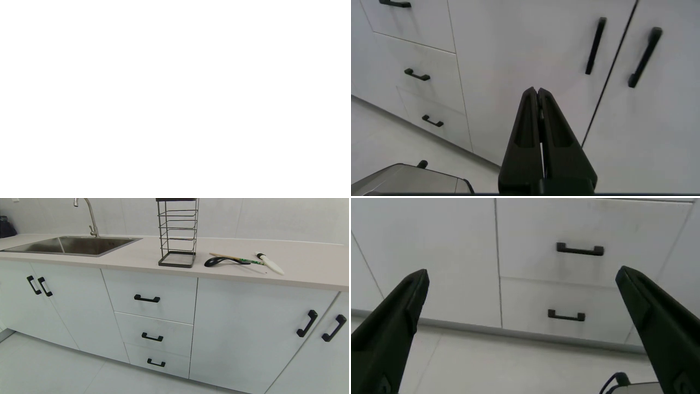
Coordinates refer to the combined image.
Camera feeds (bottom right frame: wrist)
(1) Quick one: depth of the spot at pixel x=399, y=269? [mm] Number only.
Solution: 657
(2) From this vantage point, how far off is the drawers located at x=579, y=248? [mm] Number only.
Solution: 552
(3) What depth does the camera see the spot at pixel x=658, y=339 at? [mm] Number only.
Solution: 101
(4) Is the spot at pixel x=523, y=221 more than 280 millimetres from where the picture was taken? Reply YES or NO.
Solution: YES
